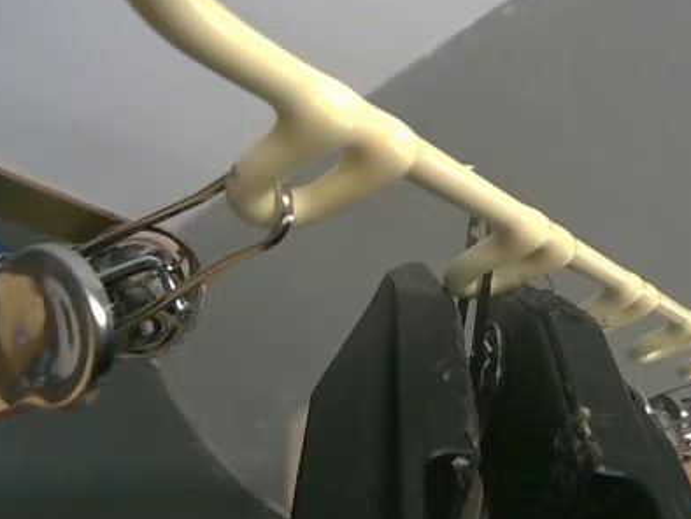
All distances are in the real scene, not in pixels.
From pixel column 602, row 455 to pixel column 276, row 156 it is 46 mm.
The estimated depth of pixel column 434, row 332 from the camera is 76 mm.
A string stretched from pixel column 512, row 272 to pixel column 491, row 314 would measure 10 mm.
